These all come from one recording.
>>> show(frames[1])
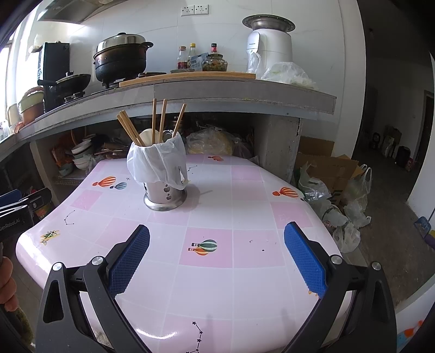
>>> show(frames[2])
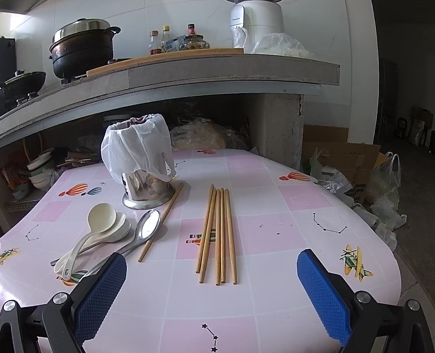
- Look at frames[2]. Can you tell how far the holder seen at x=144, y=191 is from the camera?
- Depth: 15.9 inches.
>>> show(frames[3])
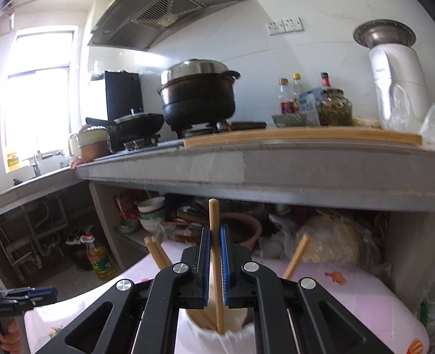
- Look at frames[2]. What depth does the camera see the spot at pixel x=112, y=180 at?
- It's about 21.0 inches away.
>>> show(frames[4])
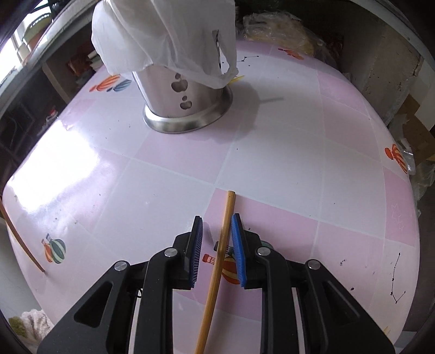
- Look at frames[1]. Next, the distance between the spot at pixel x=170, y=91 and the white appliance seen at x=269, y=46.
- Estimated: 21.2 inches.
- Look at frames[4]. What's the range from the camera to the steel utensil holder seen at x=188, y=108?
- It's about 6.4 inches away.
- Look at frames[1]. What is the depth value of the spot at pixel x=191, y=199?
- I'd say 17.0 inches.
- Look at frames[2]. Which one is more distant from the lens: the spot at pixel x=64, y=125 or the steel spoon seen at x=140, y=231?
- The spot at pixel x=64, y=125 is more distant.
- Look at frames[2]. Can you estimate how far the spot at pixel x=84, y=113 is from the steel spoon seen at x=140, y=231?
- Somewhere around 18.6 inches.
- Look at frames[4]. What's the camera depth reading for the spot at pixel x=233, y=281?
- Somewhere near 4.4 inches.
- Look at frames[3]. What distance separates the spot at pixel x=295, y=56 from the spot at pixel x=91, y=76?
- I'd say 52.2 inches.
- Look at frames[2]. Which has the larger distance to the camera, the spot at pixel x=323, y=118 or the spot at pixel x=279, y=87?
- The spot at pixel x=323, y=118 is farther.
